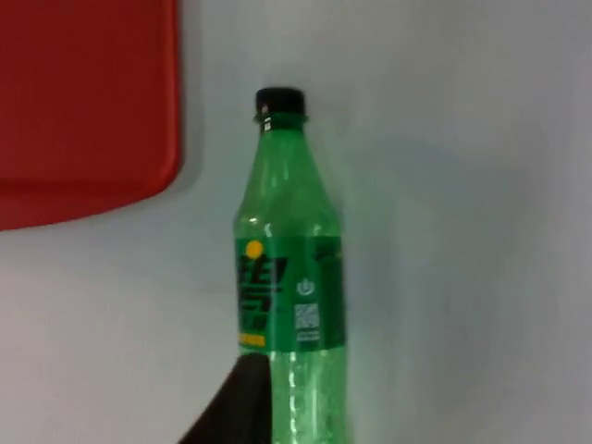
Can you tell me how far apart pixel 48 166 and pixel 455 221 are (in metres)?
0.257

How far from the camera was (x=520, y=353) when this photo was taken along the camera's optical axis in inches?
13.49

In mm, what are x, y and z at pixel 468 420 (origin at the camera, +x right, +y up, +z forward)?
(105, -110, 343)

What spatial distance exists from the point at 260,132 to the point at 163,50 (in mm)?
92

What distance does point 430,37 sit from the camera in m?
0.353

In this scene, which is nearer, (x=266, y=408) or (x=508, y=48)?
(x=266, y=408)

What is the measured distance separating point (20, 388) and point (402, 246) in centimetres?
25.5

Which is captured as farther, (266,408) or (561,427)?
(561,427)

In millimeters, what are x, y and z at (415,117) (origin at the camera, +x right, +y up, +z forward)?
(75, 75, 351)

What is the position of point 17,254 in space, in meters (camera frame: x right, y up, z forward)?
(-0.176, -0.011, 0.360)

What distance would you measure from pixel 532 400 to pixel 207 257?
21.5cm

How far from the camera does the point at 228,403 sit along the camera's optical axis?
0.094m

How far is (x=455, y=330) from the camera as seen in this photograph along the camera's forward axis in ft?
1.132

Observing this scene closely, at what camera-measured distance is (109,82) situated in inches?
14.16

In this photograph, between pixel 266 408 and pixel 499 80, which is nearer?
pixel 266 408

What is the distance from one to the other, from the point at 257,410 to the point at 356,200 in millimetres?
268

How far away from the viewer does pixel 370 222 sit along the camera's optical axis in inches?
13.78

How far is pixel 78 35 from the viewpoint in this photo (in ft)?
1.188

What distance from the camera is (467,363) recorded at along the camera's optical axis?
0.344 m

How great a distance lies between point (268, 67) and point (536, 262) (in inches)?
8.03

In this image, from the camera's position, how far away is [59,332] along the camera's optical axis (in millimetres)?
357
